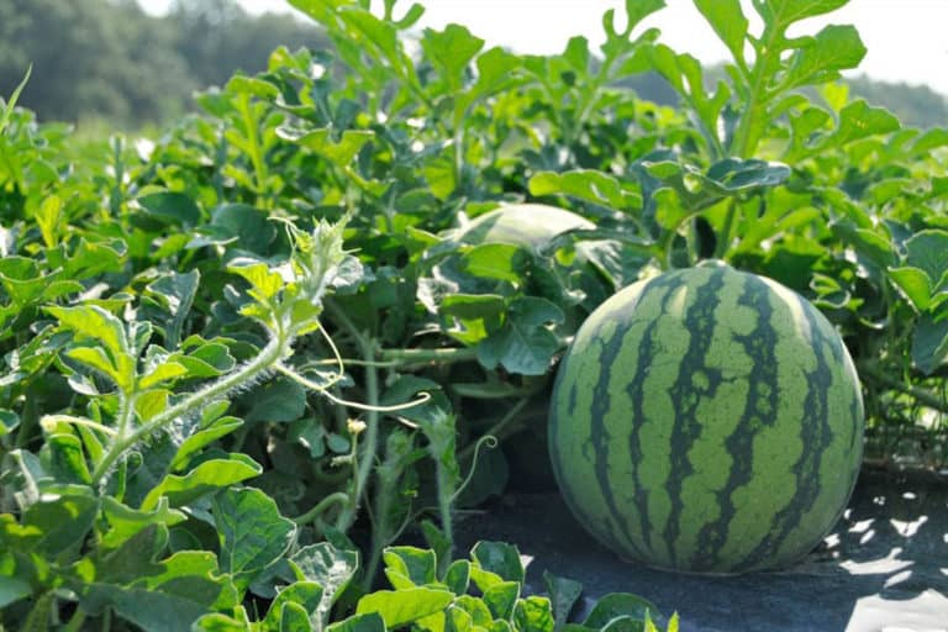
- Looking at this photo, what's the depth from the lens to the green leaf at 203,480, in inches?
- 38.7 inches.
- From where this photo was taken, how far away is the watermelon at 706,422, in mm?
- 1229 millimeters.
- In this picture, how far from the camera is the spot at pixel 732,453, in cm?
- 122.7 centimeters.
